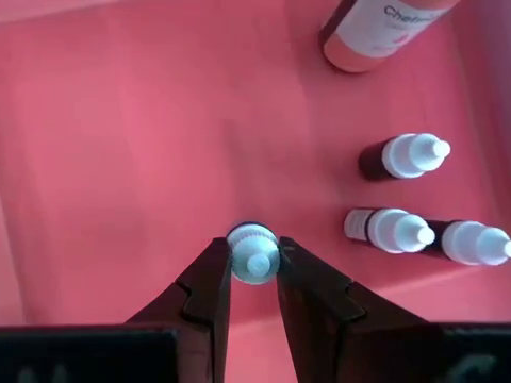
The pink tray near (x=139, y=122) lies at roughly 167 millimeters from the camera.
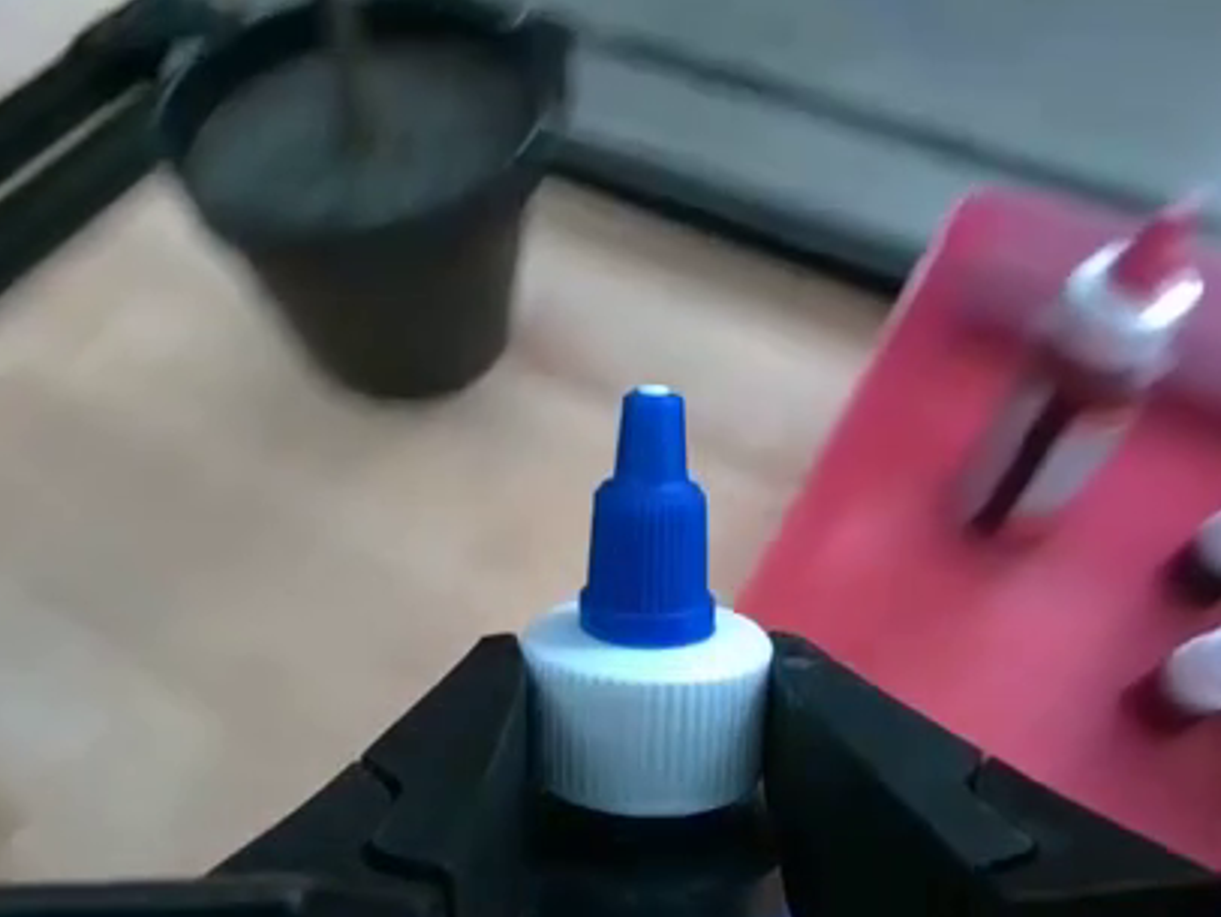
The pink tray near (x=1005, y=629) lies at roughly 296 millimeters from the camera.
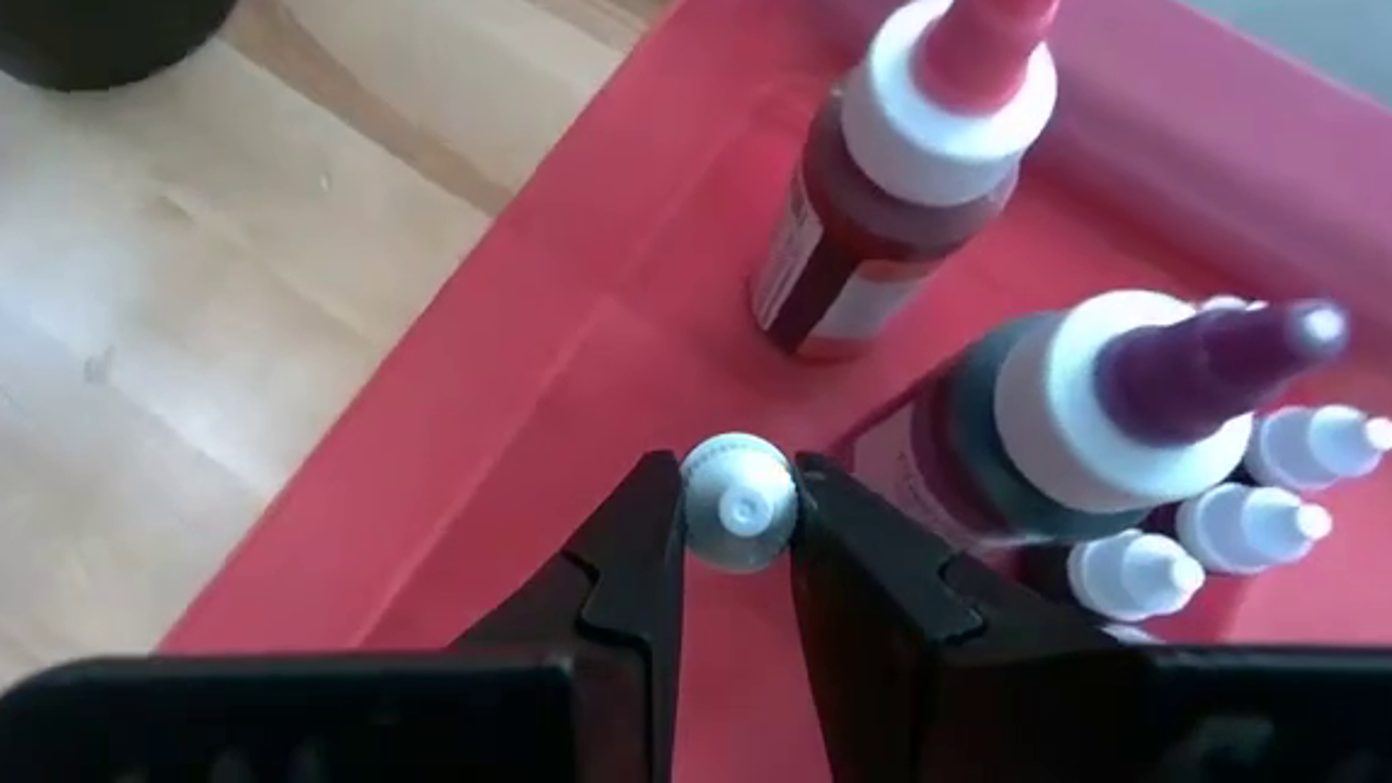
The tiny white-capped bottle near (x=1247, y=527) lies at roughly 149 millimeters from the camera.
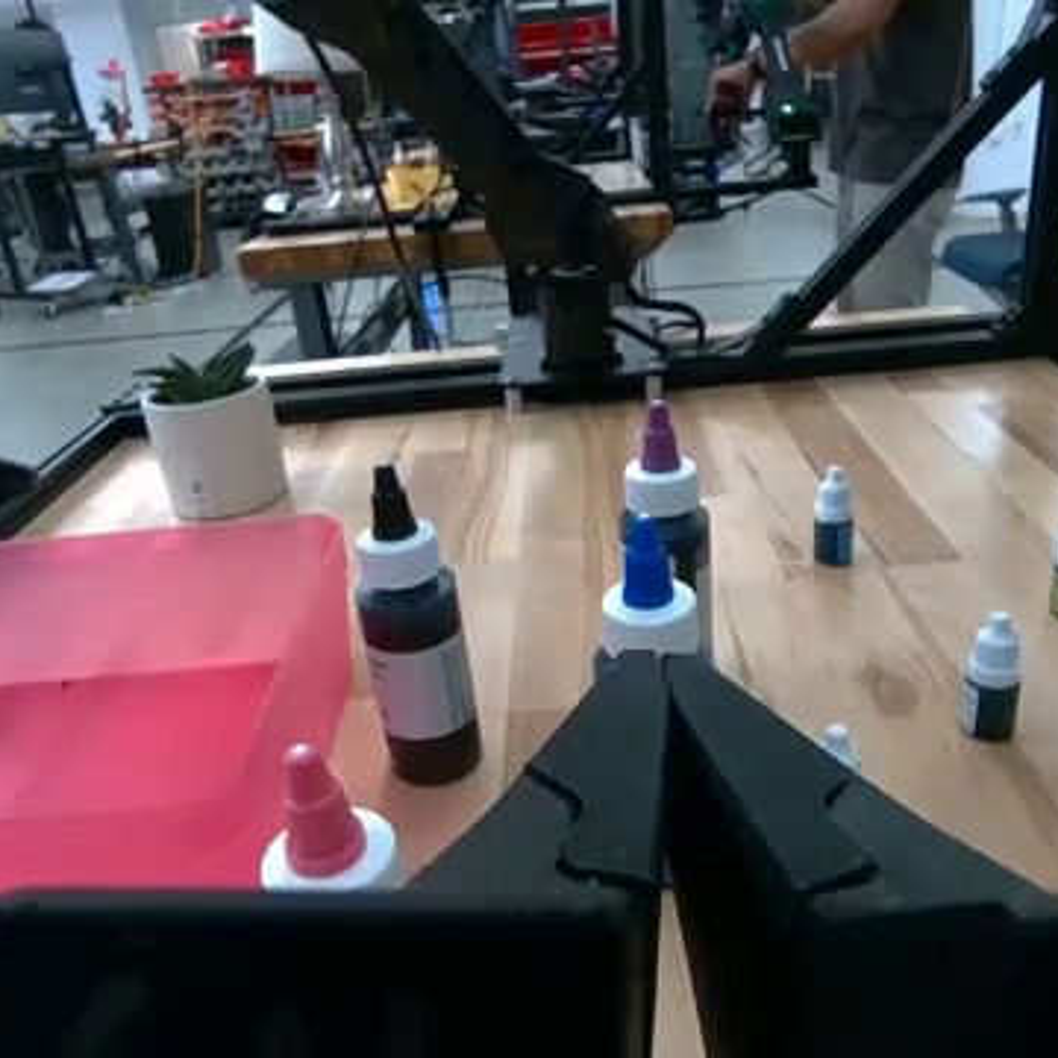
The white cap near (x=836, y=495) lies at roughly 464 millimeters from the camera.
